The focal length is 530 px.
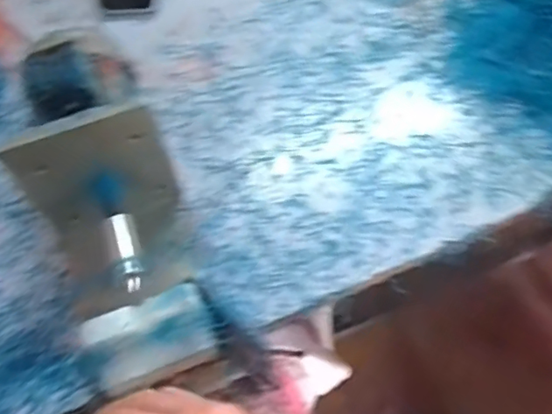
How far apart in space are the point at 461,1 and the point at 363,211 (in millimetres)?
302

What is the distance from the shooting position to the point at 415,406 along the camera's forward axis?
1.121m

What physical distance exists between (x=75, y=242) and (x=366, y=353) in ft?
2.723

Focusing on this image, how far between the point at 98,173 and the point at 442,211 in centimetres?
29.7

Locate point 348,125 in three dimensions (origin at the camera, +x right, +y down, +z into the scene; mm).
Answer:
(74, -83, 529)

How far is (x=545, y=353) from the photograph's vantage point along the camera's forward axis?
1120 mm

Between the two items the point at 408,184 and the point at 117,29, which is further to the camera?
the point at 117,29

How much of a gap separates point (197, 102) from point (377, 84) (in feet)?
0.645

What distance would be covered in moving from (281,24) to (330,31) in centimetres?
6.0

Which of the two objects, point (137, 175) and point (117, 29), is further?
point (117, 29)

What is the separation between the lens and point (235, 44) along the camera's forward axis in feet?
1.978

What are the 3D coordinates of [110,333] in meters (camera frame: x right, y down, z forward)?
(-0.113, 0.085, 0.370)

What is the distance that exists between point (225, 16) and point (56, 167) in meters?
0.314

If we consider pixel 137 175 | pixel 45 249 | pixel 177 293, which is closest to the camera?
pixel 177 293

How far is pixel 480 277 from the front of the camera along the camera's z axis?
1150 mm

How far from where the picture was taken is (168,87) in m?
0.569

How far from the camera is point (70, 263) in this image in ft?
1.540

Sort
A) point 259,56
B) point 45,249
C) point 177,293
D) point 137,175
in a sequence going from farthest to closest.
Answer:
point 259,56 → point 45,249 → point 137,175 → point 177,293

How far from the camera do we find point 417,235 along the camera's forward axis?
46.5cm

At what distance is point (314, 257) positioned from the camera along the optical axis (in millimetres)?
461

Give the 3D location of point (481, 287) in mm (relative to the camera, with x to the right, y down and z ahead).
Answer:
(440, 169, 1147)

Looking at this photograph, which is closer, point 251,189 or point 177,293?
point 177,293

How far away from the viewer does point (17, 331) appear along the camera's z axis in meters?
0.447
